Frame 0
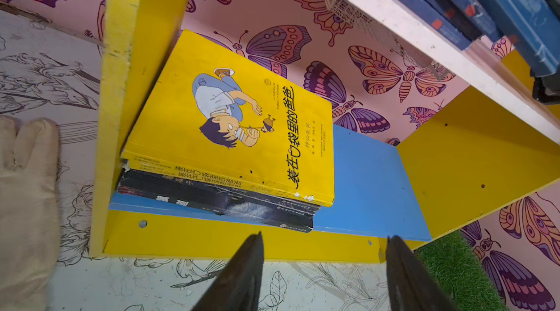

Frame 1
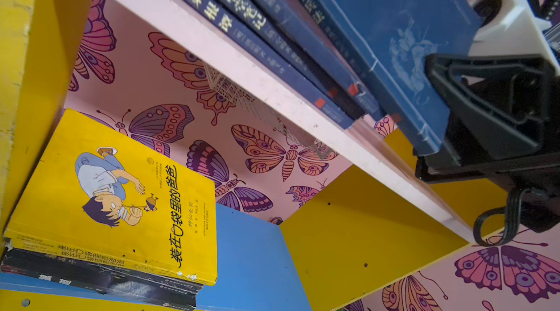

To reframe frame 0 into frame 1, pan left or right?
Right

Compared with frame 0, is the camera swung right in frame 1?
Yes

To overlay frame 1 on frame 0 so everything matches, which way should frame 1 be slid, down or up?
Up

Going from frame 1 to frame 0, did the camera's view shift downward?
Yes

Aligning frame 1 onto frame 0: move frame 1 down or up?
Up

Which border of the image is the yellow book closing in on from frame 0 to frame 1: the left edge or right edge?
Left edge

